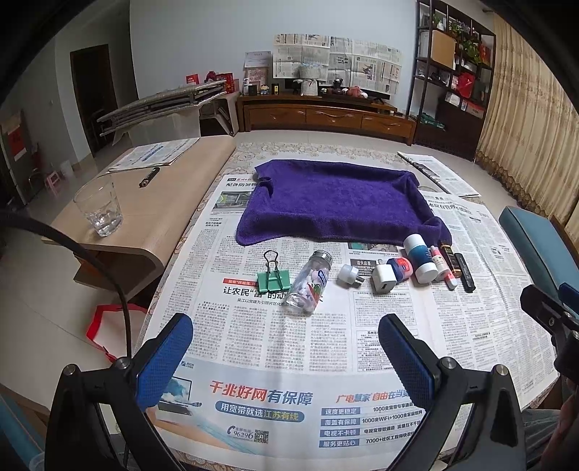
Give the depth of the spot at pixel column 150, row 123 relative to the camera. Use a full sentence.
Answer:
The camera sees the spot at pixel column 150, row 123 at a depth of 1.13 m.
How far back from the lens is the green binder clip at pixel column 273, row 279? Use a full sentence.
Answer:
In this image, the depth of the green binder clip at pixel column 273, row 279 is roughly 0.29 m.
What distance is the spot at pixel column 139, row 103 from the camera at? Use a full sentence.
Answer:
The camera sees the spot at pixel column 139, row 103 at a depth of 0.97 m.
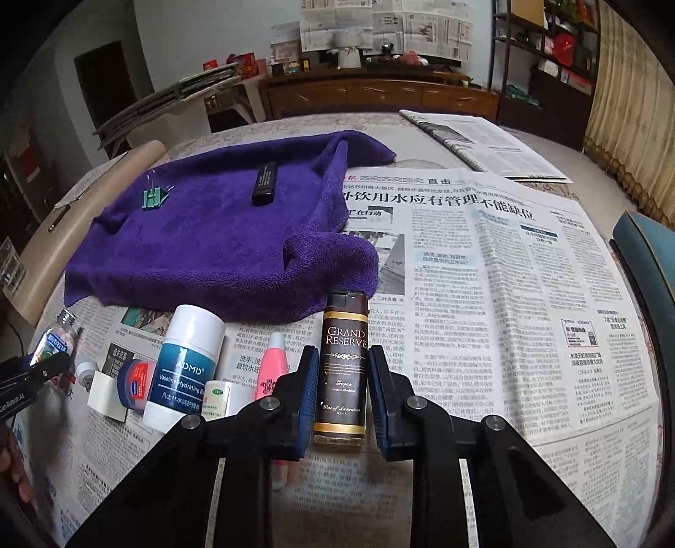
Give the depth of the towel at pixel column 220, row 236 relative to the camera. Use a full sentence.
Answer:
The camera sees the towel at pixel column 220, row 236 at a depth of 0.21 m.
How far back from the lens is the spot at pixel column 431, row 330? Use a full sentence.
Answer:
In this image, the depth of the spot at pixel column 431, row 330 is roughly 0.15 m.
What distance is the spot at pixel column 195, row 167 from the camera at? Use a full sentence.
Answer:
The camera sees the spot at pixel column 195, row 167 at a depth of 0.29 m.
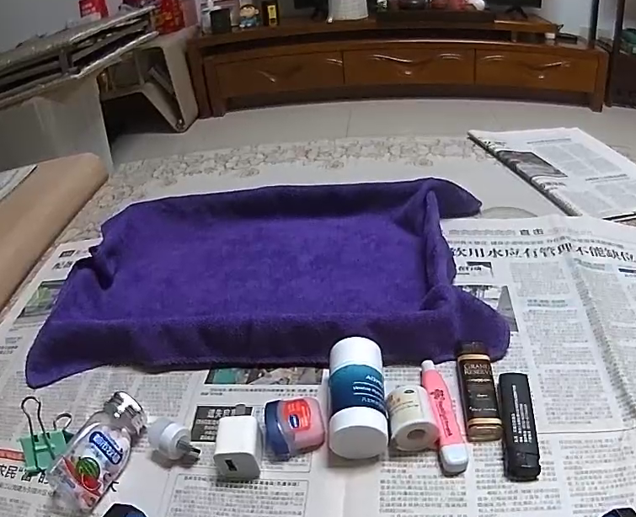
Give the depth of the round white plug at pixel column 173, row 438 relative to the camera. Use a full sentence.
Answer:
The camera sees the round white plug at pixel column 173, row 438 at a depth of 0.31 m.
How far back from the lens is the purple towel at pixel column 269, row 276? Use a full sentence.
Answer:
In this image, the depth of the purple towel at pixel column 269, row 276 is roughly 0.47 m.
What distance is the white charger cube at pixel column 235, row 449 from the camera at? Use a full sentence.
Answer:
The camera sees the white charger cube at pixel column 235, row 449 at a depth of 0.29 m.
